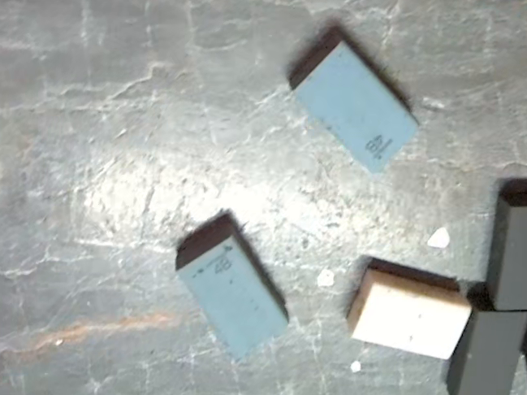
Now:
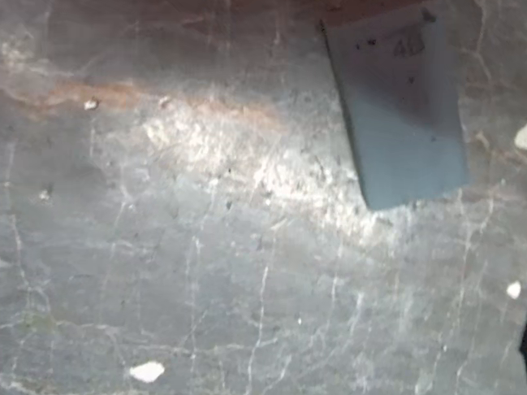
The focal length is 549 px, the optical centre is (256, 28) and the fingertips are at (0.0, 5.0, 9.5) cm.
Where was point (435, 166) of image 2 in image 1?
[265, 320]
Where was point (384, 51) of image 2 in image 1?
[210, 273]
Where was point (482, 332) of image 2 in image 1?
out of view
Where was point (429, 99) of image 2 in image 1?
[245, 288]
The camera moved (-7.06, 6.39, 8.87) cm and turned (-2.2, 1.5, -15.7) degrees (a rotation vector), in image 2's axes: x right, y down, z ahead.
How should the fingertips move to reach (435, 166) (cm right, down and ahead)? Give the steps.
In image 1: (265, 320)
Lens distortion: small
Corrected for the turn = (265, 320) rotated by (2.2, -1.5, 15.7) degrees = (176, 284)
Shift in x = 176 - 435 = -259 px
Pixels from centre = 176 - 256 = -80 px
Depth = (focal length * move right - pixels from centre * move ahead) / shift = (549 * (-7.06) - (-80) * 8.87) / (-259) = (-3875.94 - (-709.6)) / (-259) = -3166.34 / (-259) = 12.2 cm
Right of the camera ~ 4.0 cm
Down from the camera ~ 2.9 cm
From the fingertips = (right, down, depth) - fingertips = (4.0, 2.9, 12.2) - (0.0, 5.0, 9.5) = (4.0, -2.1, 2.7) cm
If I closed now, would that point be between the fingertips? no
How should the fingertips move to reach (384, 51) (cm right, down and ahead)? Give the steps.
In image 1: (210, 273)
Lens distortion: small
Corrected for the turn = (210, 273) rotated by (2.2, -1.5, 15.7) degrees = (135, 226)
Shift in x = 135 - 384 = -249 px
Pixels from centre = 135 - 256 = -121 px
Depth = (focal length * move right - pixels from centre * move ahead) / shift = (549 * (-7.06) - (-121) * 8.87) / (-249) = (-3875.94 - (-1073.27)) / (-249) = -2802.67 / (-249) = 11.3 cm
Right of the camera = (x - centre x) * depth / focal length = (384 - 256) * 11.3 / 549 = 2.6 cm
Down from the camera = (y - centre y) * depth / focal length = (51 - 28) * 11.3 / 549 = 0.5 cm
From the fingertips = (right, down, depth) - fingertips = (2.6, 0.5, 11.3) - (0.0, 5.0, 9.5) = (2.6, -4.5, 1.8) cm
If I closed now, would that point be between the fingertips? no
